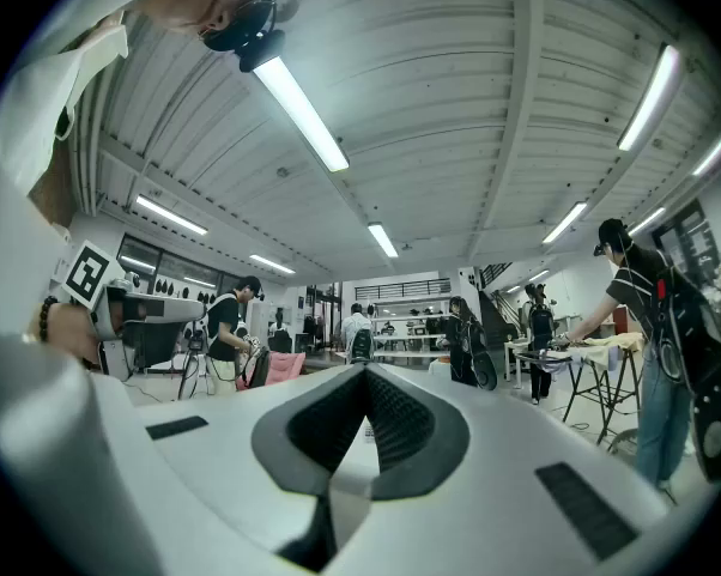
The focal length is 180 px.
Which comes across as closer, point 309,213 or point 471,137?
point 471,137

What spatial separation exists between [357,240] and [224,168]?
2.531m

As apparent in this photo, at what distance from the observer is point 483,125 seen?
1135mm

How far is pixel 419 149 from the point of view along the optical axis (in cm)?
154.9

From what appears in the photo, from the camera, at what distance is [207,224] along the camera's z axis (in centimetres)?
278.1

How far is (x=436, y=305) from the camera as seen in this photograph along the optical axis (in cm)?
423.1

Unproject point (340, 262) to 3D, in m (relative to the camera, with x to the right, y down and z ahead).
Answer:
(-0.525, -0.664, 4.735)

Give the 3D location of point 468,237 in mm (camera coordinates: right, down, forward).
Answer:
(2217, -1016, 3272)

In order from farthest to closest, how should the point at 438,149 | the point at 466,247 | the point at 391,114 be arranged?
the point at 466,247
the point at 438,149
the point at 391,114

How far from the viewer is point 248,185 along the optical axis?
6.527 ft

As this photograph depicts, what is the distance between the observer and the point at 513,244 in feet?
11.001

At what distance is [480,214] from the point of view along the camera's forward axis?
2523mm

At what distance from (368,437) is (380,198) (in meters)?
2.556

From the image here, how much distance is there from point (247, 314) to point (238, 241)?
245.7 centimetres

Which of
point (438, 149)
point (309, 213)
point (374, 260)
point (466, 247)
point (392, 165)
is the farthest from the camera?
point (374, 260)

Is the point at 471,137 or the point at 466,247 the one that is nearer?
the point at 471,137

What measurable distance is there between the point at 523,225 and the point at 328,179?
10.995 feet

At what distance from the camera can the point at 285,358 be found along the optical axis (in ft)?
7.546

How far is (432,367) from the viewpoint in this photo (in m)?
2.492

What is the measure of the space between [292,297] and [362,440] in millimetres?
5548

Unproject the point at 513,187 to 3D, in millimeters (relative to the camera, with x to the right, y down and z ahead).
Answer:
(2112, -1375, 1820)

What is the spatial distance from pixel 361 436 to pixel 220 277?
5.574 metres

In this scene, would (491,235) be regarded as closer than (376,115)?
No
